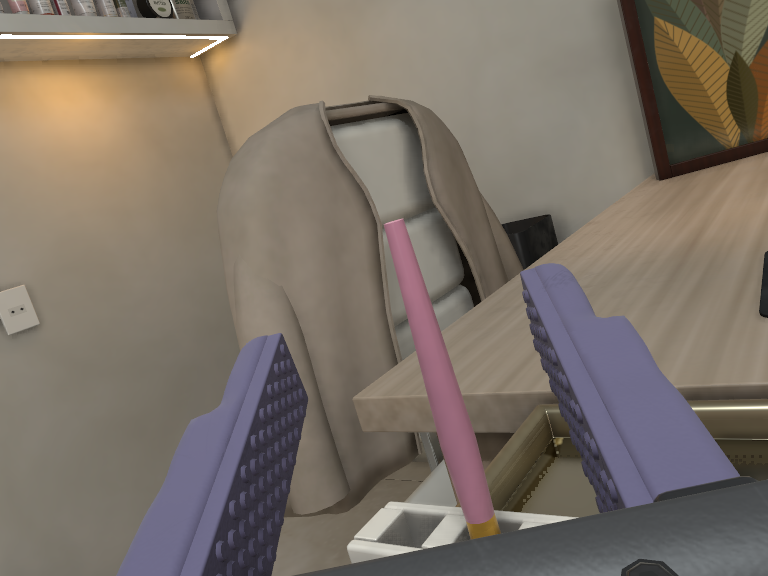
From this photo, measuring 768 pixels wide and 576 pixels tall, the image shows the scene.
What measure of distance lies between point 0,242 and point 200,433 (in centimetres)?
170.0

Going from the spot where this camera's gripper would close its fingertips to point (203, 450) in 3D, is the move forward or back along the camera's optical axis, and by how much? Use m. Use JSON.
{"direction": "back", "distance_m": 0.038}

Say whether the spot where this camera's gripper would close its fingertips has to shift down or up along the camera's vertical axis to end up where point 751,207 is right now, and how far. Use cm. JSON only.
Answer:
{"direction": "up", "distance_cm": 11.1}

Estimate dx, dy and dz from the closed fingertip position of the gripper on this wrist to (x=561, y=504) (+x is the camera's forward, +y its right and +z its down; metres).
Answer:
(0.191, 0.089, 0.104)

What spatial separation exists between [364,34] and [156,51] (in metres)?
0.65

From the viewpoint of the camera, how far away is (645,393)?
0.09 m

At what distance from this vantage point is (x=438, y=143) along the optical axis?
1090 millimetres

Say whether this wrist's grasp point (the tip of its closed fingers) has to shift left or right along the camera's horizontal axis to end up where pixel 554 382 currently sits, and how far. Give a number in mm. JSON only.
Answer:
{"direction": "right", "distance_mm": 28}

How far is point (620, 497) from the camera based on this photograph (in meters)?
0.08

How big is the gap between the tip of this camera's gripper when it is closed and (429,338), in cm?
6.4

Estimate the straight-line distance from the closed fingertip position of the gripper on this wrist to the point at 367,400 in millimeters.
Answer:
382

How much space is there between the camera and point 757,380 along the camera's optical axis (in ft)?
1.18

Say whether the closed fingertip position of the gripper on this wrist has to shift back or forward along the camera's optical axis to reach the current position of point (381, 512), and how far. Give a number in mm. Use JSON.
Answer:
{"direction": "forward", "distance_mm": 118}

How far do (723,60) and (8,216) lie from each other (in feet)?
5.34

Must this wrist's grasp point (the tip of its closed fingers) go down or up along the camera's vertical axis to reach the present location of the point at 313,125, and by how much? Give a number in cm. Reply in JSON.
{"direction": "up", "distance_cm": 22.9}

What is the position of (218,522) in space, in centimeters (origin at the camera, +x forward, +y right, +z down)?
(9.7, -2.5, 3.5)

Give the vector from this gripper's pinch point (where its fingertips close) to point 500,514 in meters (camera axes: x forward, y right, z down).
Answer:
(0.090, 0.038, 0.074)

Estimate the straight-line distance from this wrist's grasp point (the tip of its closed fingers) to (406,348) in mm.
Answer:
851

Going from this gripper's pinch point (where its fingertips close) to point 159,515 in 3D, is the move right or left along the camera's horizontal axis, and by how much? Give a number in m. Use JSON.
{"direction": "left", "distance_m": 0.041}

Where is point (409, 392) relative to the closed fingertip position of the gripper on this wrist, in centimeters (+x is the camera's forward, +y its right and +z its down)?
(35.4, 1.4, 7.1)
